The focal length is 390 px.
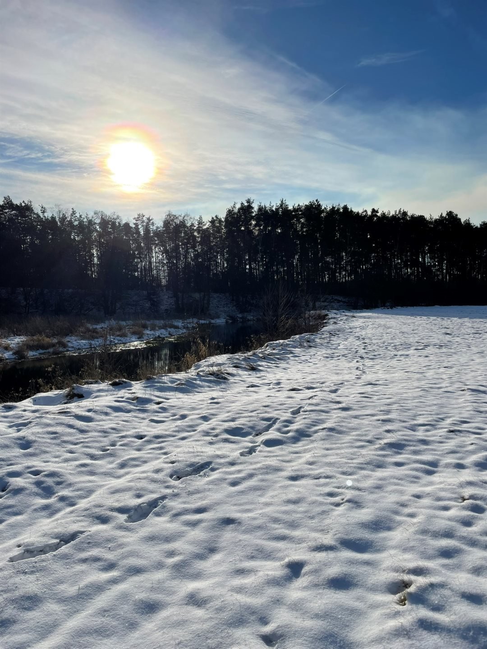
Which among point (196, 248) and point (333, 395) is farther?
point (196, 248)

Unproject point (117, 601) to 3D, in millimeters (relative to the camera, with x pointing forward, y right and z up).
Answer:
(2363, -775, -1695)

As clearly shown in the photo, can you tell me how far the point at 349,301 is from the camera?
43812mm

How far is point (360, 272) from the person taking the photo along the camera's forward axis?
49.9m

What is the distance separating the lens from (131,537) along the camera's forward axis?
2971mm

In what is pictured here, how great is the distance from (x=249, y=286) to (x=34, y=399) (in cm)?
4282

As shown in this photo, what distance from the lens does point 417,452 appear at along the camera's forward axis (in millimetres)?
4398

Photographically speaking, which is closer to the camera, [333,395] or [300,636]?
[300,636]

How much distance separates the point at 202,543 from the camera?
9.50 ft

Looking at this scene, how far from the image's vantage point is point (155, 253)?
56969 millimetres

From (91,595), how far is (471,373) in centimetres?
825

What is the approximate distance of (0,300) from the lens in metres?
36.4

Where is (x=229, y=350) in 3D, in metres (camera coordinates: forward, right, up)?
(16.72, -0.60, -1.14)

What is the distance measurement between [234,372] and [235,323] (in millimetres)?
27805

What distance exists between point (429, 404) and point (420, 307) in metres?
33.4

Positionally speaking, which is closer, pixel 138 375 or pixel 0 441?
pixel 0 441

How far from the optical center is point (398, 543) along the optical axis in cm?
280

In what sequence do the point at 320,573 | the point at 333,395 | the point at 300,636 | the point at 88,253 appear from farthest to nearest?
the point at 88,253 → the point at 333,395 → the point at 320,573 → the point at 300,636

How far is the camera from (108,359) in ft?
45.1

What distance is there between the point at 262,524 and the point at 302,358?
27.5ft

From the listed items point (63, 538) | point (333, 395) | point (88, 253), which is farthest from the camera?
point (88, 253)

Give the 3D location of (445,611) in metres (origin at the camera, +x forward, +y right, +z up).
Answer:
(2.20, 1.16, -1.64)

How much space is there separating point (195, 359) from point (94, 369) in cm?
285
